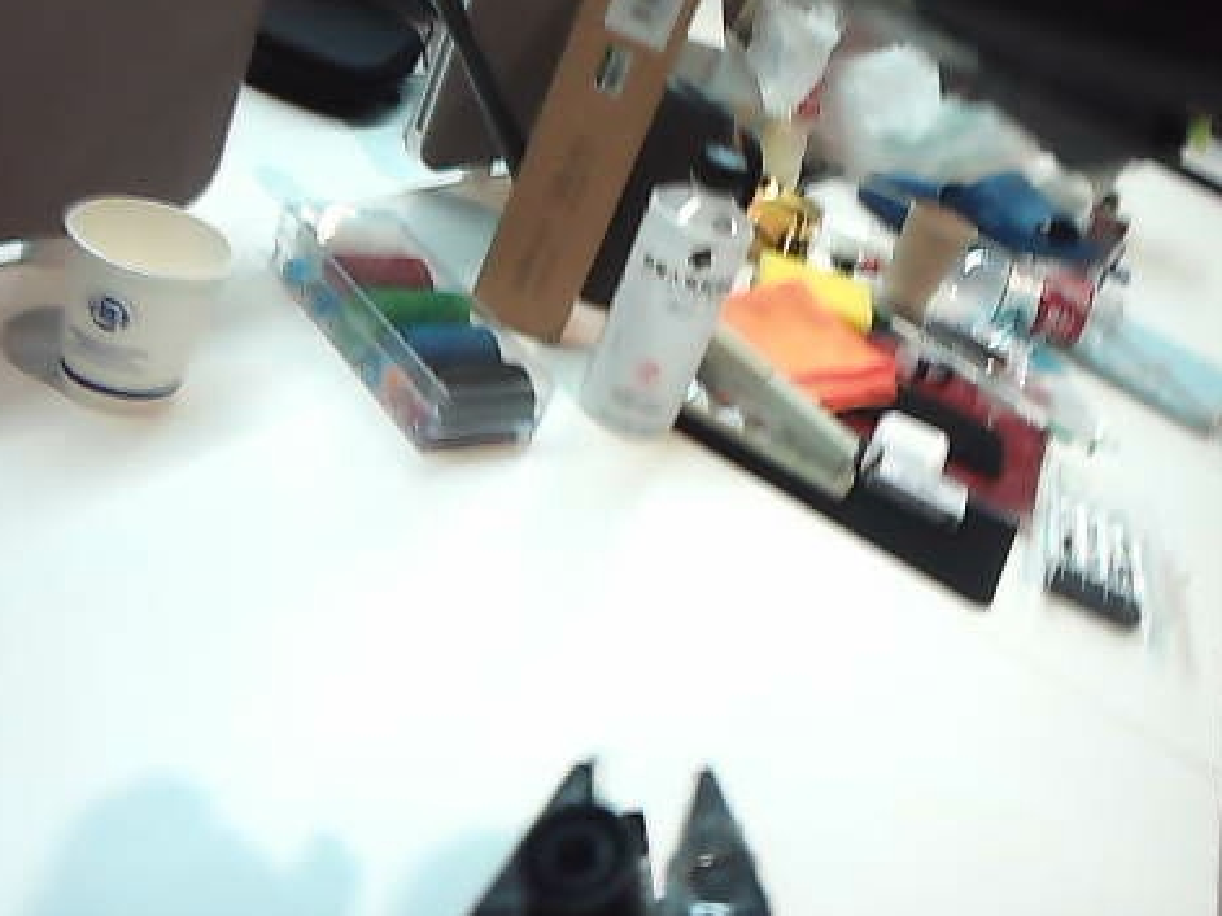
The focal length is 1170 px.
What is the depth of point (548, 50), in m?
0.97
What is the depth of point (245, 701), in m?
0.46
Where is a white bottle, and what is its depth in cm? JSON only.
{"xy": [662, 312], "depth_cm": 70.4}
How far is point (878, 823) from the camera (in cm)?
53.9
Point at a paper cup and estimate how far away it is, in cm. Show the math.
Pixel: (141, 291)
Edge pixels: (141, 399), (149, 199)
Span in pixels = sqrt((149 - 141)**2 + (399 - 199)**2) = 200 px
Actual span ~ 9.8 cm
Distance = focal length * actual span / span in pixels = 1170 * 9.8 / 200 = 57.3 cm
